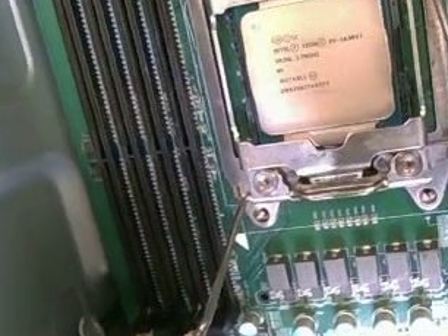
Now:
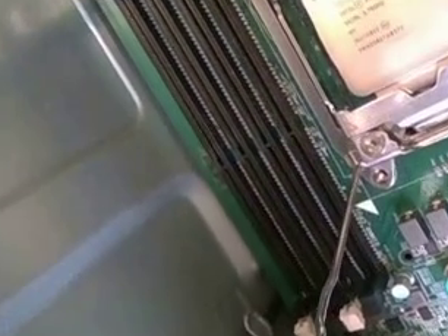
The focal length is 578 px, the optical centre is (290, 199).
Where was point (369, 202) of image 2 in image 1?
[243, 236]
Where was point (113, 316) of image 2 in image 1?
out of view
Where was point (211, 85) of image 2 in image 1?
[118, 73]
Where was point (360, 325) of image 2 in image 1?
out of view
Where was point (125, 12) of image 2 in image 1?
out of view
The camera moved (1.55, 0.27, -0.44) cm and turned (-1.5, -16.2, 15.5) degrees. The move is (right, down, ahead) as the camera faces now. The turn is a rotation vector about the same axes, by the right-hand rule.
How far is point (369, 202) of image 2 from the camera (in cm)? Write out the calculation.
In image 1: (243, 236)
Lens distortion: small
Without the rotation = (243, 236) rotated by (1.5, 16.2, -15.5) degrees = (416, 211)
Disparity in x = 416 - 369 = 47 px
Pixels from centre = 416 - 290 = 126 px
Depth = (focal length · move right - pixels from centre · move ahead) / disparity = (578 · 1.55 - 126 · (-0.44)) / 47 = (895.9 - (-55.44)) / 47 = 951.34 / 47 = 20.2 cm
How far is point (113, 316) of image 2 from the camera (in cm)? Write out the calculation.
In image 1: out of view, so can't triangulate
Estimated depth ≈ 16.8 cm
